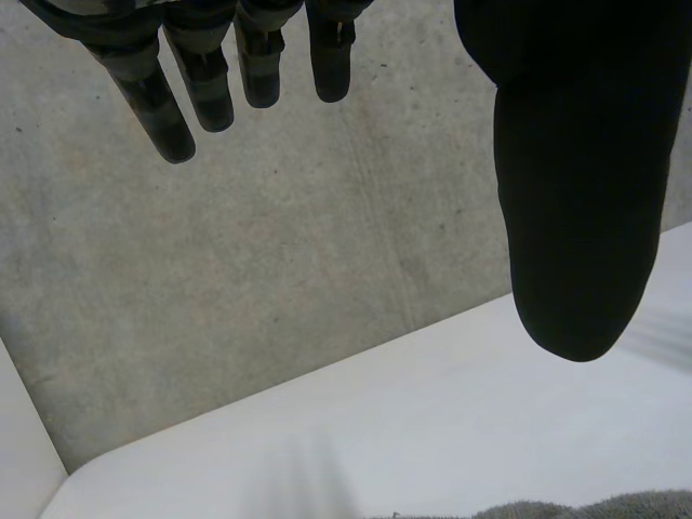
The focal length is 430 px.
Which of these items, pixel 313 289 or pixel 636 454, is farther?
pixel 313 289

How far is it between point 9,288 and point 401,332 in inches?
22.84

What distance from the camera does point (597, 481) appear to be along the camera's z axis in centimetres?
33.3

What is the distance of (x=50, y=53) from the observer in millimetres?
563

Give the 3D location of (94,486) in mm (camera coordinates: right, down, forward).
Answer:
(-331, 292, 551)

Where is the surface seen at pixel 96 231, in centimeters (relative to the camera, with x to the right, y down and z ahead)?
(-35.5, -4.4, 59.7)

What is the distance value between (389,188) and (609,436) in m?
0.446

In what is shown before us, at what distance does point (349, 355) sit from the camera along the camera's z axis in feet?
2.287

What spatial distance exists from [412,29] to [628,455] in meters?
0.626

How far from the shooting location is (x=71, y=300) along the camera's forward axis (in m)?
0.600

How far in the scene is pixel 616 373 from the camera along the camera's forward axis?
1.446 ft

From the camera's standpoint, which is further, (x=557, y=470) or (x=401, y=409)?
(x=401, y=409)

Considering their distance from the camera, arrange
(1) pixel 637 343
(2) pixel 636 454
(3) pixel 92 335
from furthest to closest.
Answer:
(3) pixel 92 335 → (1) pixel 637 343 → (2) pixel 636 454

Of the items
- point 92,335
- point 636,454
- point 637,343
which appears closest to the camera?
point 636,454

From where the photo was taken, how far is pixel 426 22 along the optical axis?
66.6cm

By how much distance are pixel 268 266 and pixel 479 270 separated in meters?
0.359

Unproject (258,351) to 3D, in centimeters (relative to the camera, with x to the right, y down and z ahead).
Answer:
(-13.8, 13.9, 66.5)

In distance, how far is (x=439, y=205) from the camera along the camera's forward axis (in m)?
0.705

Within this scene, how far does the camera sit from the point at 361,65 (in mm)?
651

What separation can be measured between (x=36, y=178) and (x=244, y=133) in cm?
28.9

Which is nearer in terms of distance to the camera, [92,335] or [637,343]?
[637,343]

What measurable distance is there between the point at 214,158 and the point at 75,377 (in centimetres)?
37.9

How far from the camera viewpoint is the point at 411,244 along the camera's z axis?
70.1cm
